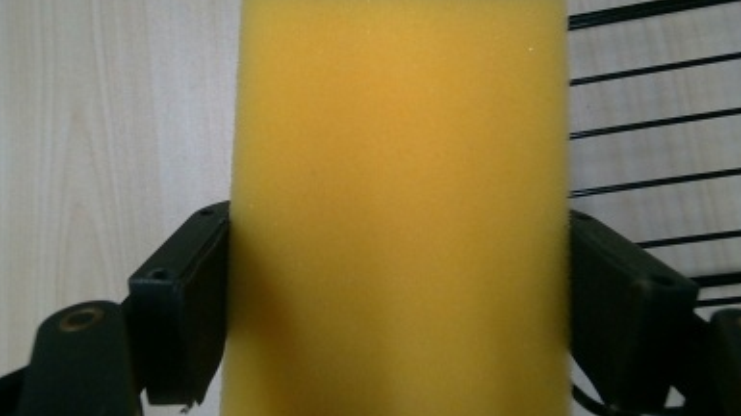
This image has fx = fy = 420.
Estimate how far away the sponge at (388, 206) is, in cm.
7.5
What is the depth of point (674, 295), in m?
0.057
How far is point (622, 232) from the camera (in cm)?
15.7
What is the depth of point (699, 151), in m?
0.157
